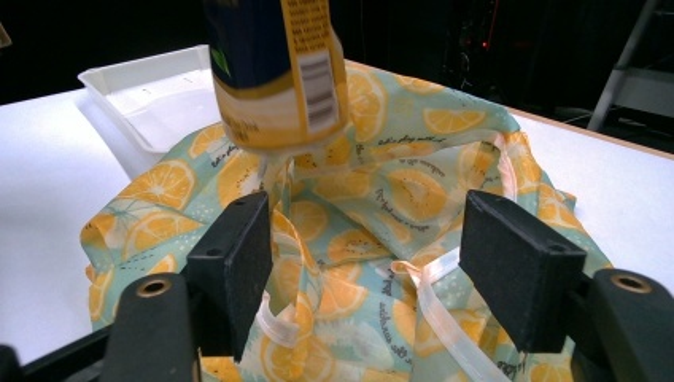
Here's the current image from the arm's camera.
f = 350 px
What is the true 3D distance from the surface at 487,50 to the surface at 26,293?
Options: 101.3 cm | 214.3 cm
214.3 cm
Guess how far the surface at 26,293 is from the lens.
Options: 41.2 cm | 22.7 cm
22.7 cm
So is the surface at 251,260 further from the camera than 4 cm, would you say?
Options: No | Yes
Yes
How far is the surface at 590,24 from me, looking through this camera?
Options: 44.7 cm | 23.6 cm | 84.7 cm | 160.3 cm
160.3 cm
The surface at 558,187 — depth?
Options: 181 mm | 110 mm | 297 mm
297 mm
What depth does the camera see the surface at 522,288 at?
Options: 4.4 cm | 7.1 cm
7.1 cm
